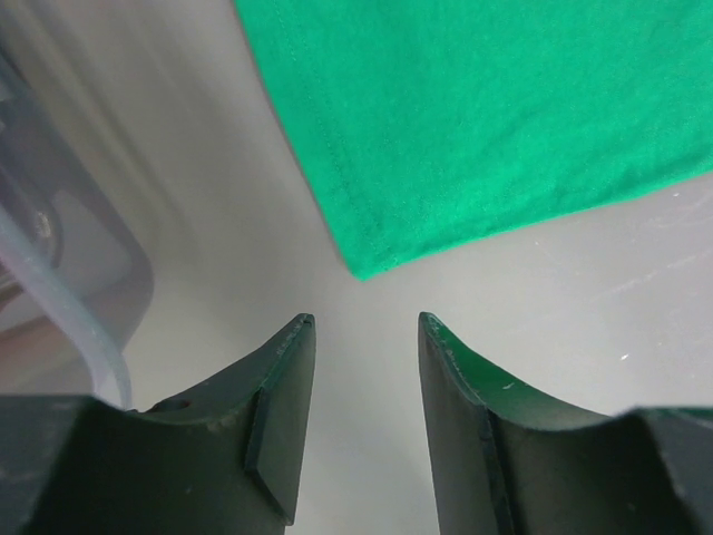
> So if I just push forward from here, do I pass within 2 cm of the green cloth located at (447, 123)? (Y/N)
N
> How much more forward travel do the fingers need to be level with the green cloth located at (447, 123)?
83 mm
